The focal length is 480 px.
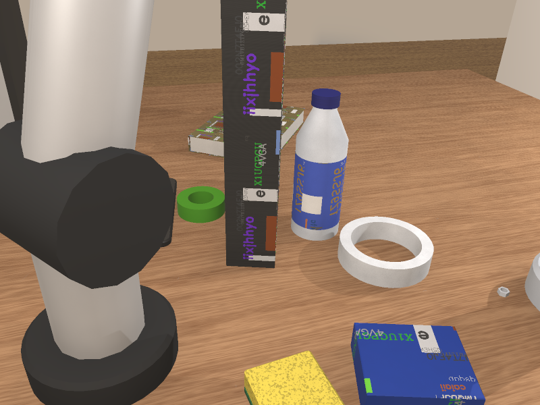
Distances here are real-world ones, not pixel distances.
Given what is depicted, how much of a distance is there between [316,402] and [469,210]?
39.2 centimetres

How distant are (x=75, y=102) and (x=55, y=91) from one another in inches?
0.48

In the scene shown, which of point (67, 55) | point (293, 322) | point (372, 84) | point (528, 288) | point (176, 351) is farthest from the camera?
point (372, 84)

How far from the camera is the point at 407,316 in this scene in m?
0.460

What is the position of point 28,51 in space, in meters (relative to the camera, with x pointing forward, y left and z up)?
(0.287, 0.143, 0.089)

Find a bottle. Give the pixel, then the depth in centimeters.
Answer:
(319, 169), 51.9 centimeters

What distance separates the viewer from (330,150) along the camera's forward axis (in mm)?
509

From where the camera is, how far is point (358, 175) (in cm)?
71.4

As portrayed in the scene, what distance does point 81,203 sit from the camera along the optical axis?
277 millimetres

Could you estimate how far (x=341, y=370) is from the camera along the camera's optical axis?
403 mm

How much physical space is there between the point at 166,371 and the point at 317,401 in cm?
12.3

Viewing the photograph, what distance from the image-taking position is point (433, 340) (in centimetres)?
39.7

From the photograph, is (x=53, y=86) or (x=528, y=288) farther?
(x=528, y=288)

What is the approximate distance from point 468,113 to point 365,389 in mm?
762

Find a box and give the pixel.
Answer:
(412, 366)

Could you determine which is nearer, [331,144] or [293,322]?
[293,322]

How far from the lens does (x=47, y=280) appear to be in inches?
12.96

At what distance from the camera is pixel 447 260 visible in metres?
0.539

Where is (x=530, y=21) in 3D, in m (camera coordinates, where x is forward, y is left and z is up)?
(1.759, -0.947, 0.658)
